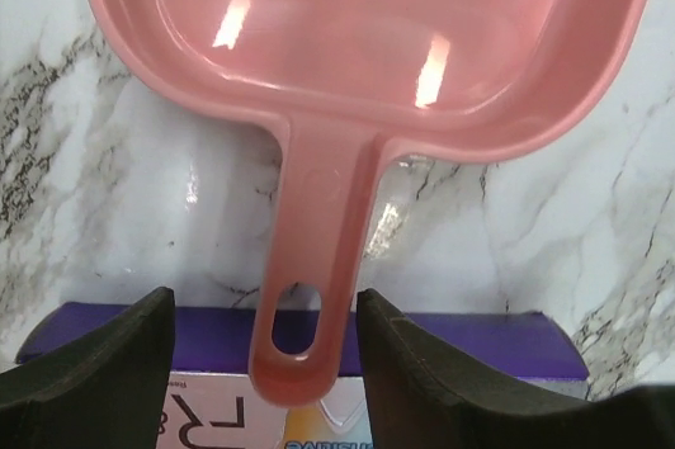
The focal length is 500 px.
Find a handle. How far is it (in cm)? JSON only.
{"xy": [327, 183], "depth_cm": 12.8}
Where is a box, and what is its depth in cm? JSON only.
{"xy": [217, 426], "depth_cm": 16.7}
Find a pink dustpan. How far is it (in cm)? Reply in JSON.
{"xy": [376, 46], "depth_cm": 15.2}
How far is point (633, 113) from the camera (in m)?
0.159
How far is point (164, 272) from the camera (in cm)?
18.8
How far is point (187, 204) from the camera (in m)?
0.176
